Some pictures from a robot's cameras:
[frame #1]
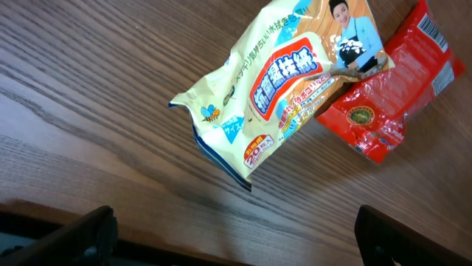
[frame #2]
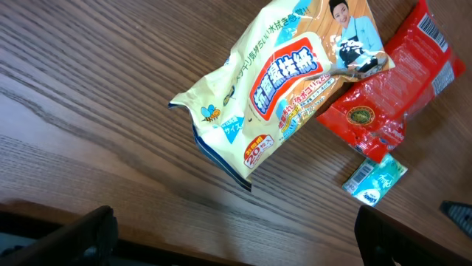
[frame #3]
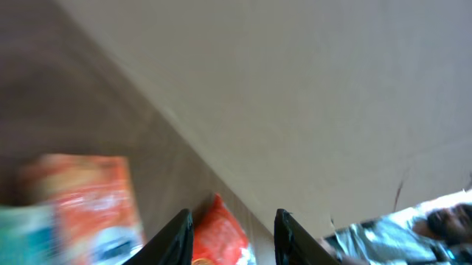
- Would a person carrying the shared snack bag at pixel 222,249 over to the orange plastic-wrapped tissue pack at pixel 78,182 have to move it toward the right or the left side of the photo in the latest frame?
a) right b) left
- b
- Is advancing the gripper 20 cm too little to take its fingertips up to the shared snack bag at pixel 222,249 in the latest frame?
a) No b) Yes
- a
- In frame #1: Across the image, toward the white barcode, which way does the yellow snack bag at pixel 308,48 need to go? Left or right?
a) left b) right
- b
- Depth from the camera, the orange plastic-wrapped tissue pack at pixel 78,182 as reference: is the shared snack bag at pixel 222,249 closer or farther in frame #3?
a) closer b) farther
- b
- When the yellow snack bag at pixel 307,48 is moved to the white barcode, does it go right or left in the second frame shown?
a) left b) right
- b
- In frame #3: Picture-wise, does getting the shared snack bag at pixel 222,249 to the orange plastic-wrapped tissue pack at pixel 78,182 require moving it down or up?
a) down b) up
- b
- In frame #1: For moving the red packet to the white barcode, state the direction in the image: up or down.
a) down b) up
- b
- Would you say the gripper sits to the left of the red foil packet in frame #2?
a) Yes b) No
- a
